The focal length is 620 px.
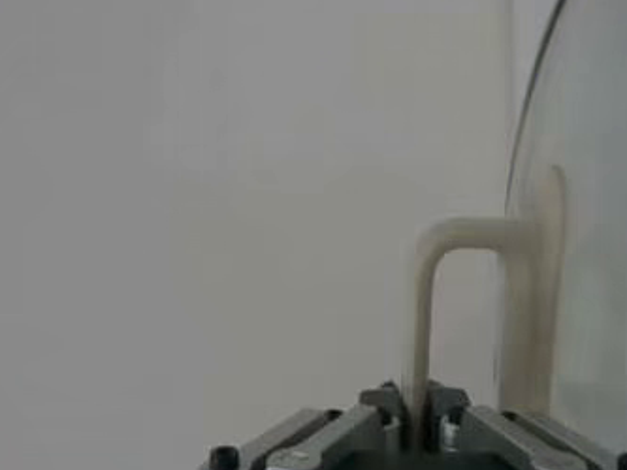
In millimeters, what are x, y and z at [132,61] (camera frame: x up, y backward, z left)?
(126, -466, 129)

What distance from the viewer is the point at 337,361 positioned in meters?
0.501

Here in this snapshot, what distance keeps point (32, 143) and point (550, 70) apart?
1.208 feet

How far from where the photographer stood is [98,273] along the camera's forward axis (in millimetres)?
492

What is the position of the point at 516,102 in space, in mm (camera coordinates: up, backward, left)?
(102, -461, -156)

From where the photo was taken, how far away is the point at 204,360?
1.649 feet

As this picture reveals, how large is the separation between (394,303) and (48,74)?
30.7cm

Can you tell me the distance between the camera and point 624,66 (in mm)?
284

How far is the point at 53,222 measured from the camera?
1.597 ft

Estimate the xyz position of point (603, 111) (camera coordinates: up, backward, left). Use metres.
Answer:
(0.065, -0.309, -0.152)

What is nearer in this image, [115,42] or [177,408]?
[115,42]

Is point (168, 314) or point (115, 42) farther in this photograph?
point (168, 314)

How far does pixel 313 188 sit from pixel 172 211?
0.353ft

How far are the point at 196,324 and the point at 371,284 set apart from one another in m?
0.140

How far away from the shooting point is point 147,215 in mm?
484

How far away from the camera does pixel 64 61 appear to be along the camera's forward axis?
1.533 feet

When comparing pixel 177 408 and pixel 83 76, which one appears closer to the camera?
pixel 83 76

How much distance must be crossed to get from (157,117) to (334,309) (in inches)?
7.74

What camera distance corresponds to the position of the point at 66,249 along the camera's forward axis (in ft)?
1.607

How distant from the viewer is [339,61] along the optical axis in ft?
1.519

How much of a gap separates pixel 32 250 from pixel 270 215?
0.179 m
